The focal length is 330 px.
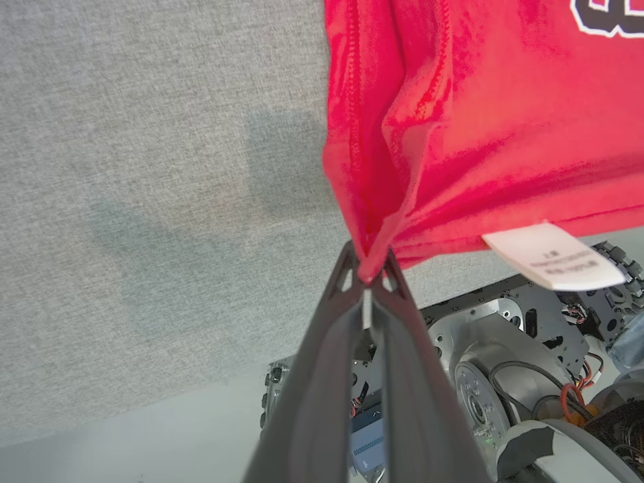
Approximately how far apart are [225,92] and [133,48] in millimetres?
39

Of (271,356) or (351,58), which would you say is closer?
(351,58)

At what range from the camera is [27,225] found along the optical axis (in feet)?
0.516

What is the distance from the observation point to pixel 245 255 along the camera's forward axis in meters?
0.181

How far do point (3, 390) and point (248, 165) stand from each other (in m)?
0.179

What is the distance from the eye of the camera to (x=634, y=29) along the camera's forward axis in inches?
6.37

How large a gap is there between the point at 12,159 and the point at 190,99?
0.080m

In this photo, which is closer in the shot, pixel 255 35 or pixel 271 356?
pixel 255 35

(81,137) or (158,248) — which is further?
(158,248)

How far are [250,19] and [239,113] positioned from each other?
40mm

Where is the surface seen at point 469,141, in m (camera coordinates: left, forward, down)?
(-0.079, 0.165, -0.054)

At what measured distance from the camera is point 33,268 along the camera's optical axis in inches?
6.49

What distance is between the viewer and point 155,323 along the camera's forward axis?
18.7 cm

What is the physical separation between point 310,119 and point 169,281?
0.364 feet

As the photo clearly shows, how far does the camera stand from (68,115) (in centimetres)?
14.4

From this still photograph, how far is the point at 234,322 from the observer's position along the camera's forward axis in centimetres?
19.6

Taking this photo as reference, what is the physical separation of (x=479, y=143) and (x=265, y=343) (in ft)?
0.561

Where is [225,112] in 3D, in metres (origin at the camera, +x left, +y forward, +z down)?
(0.044, 0.152, -0.059)

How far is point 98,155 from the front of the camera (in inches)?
5.94

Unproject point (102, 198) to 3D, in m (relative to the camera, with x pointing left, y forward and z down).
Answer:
(0.100, 0.158, -0.020)

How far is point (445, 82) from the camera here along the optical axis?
15.0 cm
